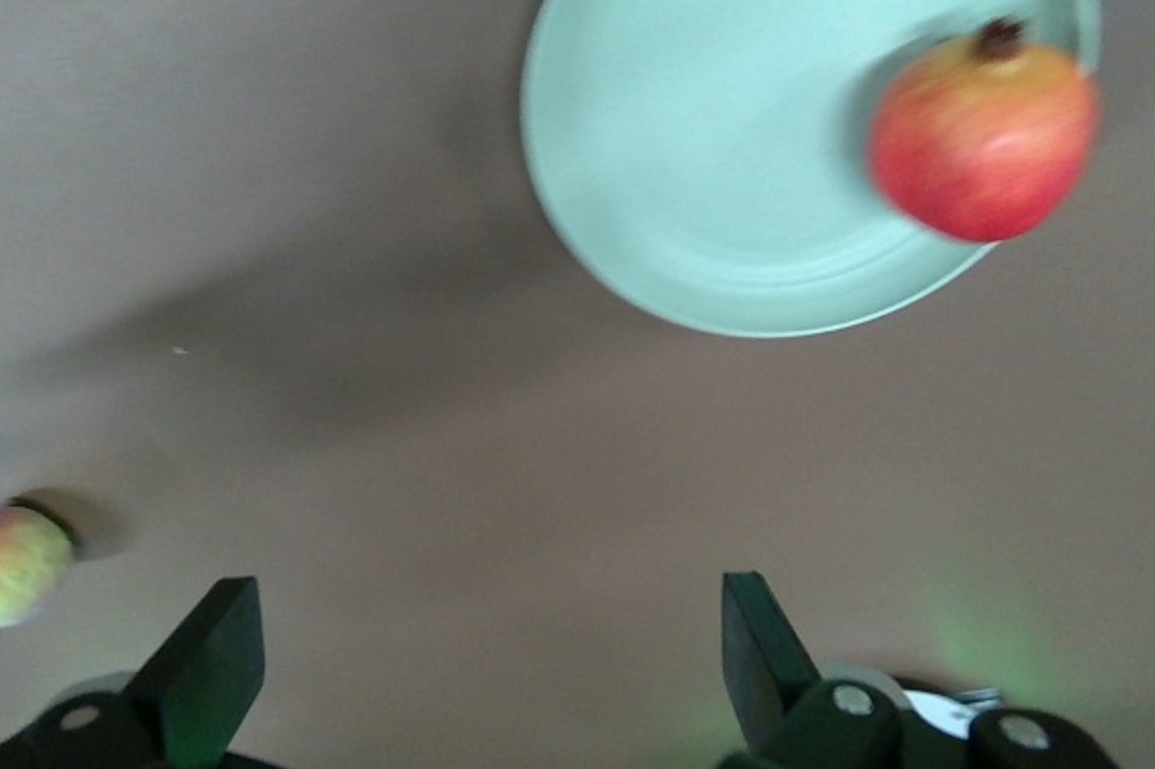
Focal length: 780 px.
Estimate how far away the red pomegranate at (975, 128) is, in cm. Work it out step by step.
Real size: about 7.4 cm
Opposite edges: (893, 83), (1075, 184)
Size in the image = sqrt((1075 - 893)^2 + (184 - 83)^2) = 208 px
Distance from the camera = focal length * real size / size in the image = 780 * 7.4 / 208 = 27.8 cm
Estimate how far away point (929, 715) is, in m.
0.56
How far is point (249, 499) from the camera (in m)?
0.52
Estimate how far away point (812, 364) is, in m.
0.42
